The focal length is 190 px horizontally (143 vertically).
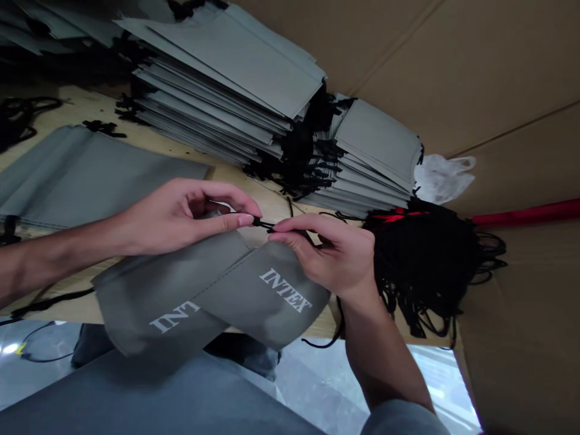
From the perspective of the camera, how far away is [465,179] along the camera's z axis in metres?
0.506

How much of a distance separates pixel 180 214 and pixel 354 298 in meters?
0.200

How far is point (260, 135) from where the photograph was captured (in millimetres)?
236

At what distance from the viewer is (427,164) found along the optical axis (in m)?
0.485

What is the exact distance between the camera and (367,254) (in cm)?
17.7

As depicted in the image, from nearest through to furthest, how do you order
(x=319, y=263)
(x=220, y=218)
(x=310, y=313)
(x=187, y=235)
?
(x=187, y=235)
(x=220, y=218)
(x=319, y=263)
(x=310, y=313)

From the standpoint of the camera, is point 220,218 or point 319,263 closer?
point 220,218

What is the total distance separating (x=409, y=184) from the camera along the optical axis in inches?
14.61

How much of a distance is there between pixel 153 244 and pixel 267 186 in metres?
0.239

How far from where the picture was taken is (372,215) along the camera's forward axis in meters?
0.421

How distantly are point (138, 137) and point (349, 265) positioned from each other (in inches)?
14.59

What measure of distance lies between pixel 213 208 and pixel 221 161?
0.548 ft

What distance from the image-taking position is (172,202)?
14.0 cm

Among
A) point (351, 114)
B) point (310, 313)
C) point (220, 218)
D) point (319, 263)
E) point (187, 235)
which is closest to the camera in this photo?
point (187, 235)

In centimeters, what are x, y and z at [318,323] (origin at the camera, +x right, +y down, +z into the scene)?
(4.0, 20.7, 28.5)

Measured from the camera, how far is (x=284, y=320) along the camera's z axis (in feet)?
0.792

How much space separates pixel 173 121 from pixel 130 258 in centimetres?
23.6

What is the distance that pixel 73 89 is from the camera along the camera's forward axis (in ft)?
0.791

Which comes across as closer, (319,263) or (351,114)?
(319,263)

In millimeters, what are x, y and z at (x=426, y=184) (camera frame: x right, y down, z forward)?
(333, -109, 532)

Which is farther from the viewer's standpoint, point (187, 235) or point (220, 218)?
point (220, 218)

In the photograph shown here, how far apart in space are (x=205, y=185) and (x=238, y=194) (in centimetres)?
3.2

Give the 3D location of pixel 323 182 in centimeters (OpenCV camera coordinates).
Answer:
(5.2, -7.5, 32.1)
